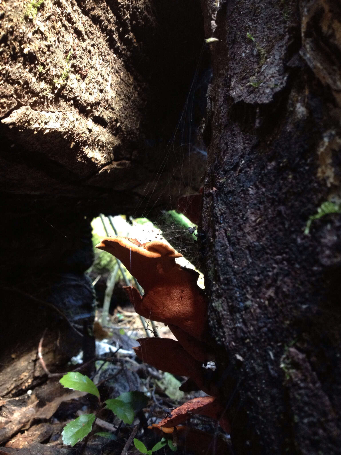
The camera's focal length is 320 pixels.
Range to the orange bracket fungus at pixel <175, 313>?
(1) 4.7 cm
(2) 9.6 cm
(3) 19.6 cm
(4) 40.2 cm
3
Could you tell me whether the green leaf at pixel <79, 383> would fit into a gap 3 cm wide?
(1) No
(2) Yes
2
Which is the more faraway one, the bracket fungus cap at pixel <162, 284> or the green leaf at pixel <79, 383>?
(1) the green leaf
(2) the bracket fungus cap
1
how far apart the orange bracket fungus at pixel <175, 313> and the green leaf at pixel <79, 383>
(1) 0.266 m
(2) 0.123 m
2
